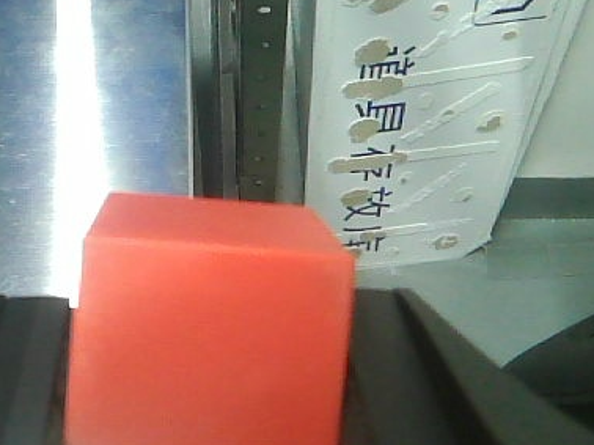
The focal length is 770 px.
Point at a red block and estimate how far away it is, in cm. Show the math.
Pixel: (214, 315)
Edge pixels: (71, 341), (344, 366)
Apparent size = √((344 - 71)² + (366 - 341)²) = 274 px
True size ≈ 3.3 cm
Depth = focal length × true size / apparent size = 770 × 3.3 / 274 = 9.3 cm
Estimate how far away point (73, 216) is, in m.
0.354
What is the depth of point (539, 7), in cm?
87.5
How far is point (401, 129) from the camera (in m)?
0.987
